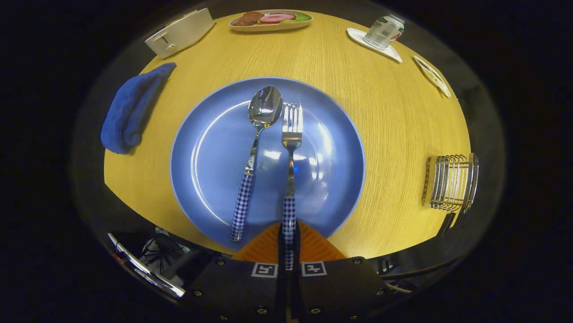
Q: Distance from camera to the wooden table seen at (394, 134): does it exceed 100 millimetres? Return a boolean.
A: true
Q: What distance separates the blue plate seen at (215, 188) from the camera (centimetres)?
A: approximately 15.7 centimetres
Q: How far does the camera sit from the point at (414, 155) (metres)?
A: approximately 0.181 metres
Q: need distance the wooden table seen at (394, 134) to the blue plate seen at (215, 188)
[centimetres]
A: approximately 26.4 centimetres
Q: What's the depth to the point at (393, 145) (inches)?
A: approximately 7.0 inches
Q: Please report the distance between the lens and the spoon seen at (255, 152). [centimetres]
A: approximately 15.6 centimetres
